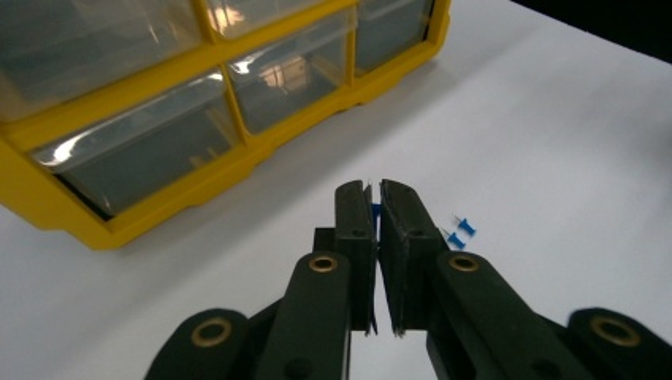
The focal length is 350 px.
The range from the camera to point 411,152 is 322 millimeters.
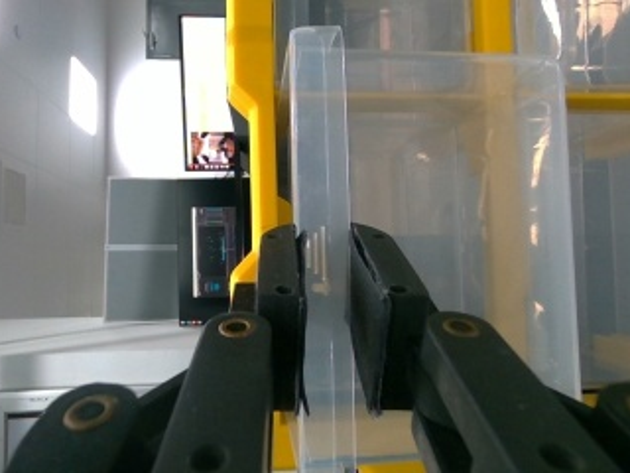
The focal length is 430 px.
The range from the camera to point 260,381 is 60 millimeters.
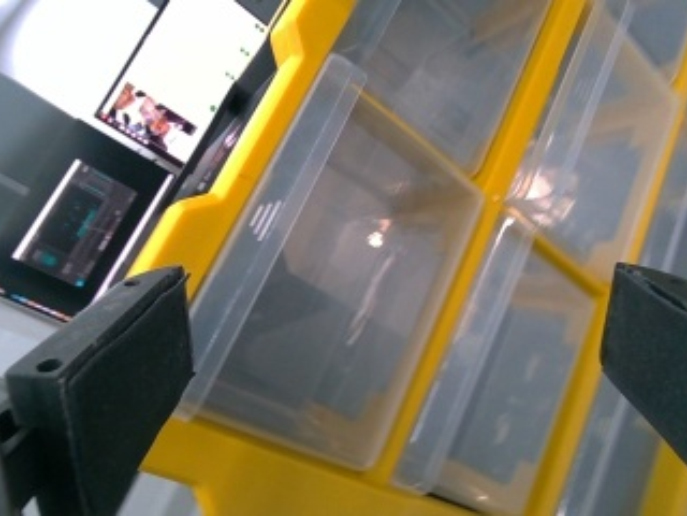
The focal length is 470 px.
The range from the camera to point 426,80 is 178 millimeters.
